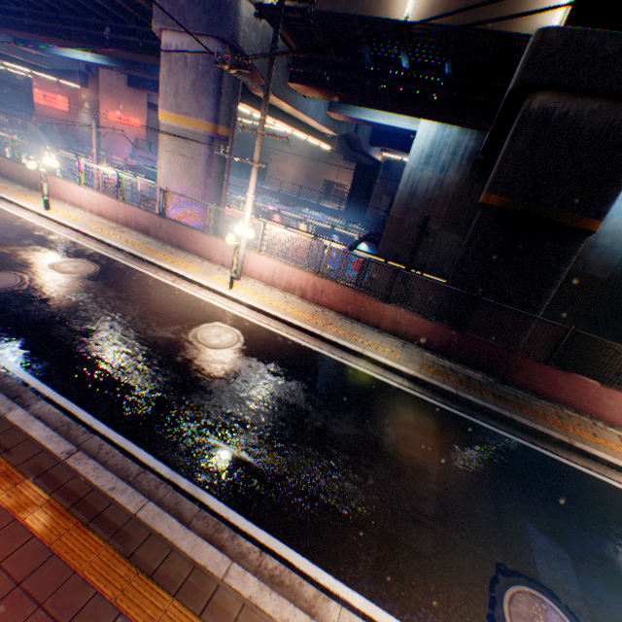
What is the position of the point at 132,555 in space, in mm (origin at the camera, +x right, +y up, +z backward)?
(-2070, -2837, -3609)

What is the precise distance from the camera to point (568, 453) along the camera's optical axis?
25.0 feet

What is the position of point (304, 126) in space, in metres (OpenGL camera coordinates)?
(-0.42, 12.35, -20.86)

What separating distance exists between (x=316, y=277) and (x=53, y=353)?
7.62m

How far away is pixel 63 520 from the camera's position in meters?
3.75

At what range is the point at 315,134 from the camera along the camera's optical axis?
22.6 m

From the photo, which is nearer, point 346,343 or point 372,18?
point 346,343

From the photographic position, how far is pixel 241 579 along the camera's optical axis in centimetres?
365

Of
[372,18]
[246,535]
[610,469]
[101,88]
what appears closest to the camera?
[246,535]

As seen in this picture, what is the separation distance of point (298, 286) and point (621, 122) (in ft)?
33.2

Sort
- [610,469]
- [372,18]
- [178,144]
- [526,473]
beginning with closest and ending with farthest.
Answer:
1. [526,473]
2. [610,469]
3. [372,18]
4. [178,144]

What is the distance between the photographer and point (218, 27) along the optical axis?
11516mm

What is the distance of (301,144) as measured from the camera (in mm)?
53219

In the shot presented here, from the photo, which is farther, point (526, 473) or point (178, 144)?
point (178, 144)

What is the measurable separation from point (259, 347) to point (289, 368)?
1115 millimetres

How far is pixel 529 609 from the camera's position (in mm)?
4305

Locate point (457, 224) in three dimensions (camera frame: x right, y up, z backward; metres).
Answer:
(8.84, 5.26, -18.80)

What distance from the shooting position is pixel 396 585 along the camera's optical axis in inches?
164

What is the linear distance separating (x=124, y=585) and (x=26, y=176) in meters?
20.5

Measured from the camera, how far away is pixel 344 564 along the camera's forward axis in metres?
4.25

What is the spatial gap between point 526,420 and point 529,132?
8086mm

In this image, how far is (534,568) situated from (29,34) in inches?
1393

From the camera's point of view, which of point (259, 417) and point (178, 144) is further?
point (178, 144)
